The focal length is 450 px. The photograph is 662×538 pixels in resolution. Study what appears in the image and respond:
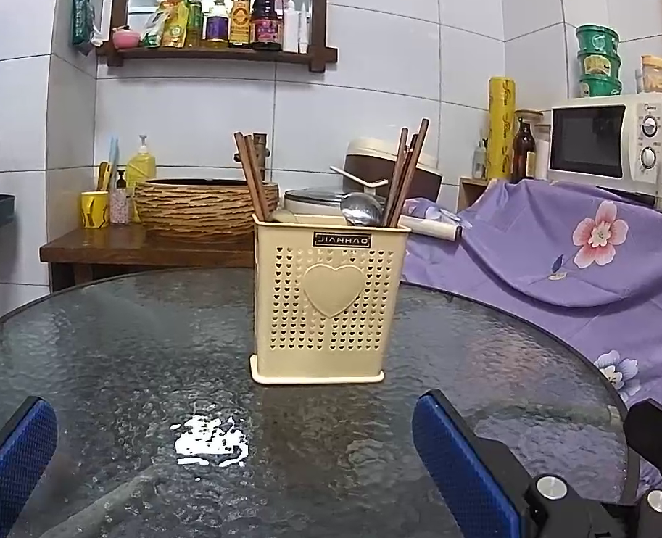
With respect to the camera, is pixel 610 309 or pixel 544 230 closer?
pixel 610 309

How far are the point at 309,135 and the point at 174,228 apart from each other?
24.50 inches

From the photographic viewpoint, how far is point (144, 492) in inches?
9.68

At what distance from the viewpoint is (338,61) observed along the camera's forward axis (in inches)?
54.75

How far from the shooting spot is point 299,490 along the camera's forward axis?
0.903 ft

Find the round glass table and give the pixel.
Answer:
[120, 375]

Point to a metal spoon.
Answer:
(357,208)

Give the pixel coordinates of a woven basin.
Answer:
(204,209)

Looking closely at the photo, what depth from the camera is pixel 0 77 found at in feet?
2.648

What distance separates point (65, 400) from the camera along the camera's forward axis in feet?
1.075

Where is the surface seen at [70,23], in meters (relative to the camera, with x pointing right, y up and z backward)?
(-0.665, 0.678, -0.916)

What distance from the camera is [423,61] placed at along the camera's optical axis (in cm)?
145.5

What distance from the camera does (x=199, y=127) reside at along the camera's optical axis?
1.337 meters

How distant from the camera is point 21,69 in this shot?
819 millimetres

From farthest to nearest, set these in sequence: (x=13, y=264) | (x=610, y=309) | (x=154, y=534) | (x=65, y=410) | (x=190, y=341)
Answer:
(x=13, y=264) > (x=610, y=309) > (x=190, y=341) > (x=65, y=410) > (x=154, y=534)

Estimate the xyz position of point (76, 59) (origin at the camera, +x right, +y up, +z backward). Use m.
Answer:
(-0.688, 0.606, -1.003)

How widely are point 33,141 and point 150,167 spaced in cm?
43.4

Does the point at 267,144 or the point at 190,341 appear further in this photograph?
the point at 267,144

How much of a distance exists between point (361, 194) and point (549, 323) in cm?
54.7

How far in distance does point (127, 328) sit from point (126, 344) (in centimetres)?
5.1

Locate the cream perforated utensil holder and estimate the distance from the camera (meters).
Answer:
(326,306), 0.407 meters
